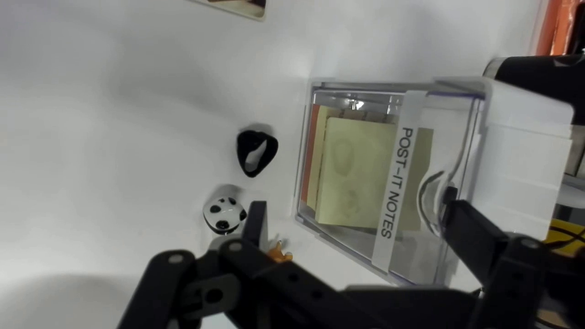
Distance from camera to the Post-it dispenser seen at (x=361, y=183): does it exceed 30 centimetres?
No
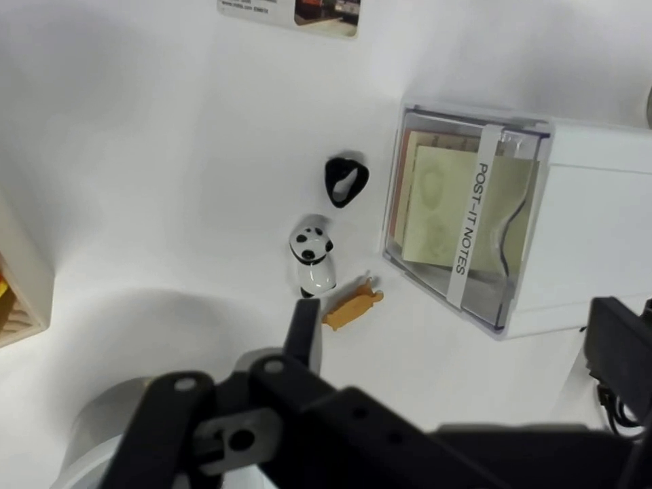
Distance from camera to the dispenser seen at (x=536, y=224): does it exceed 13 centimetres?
Yes
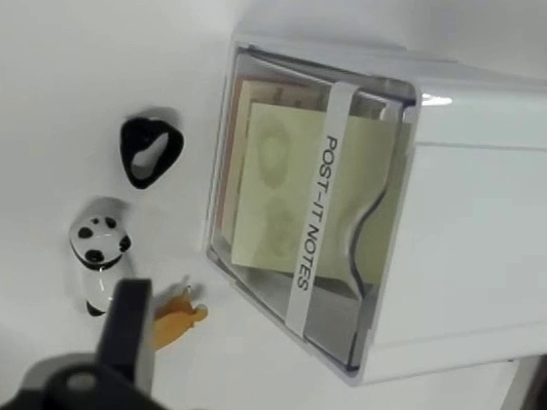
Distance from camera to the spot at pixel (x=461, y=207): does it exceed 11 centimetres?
Yes
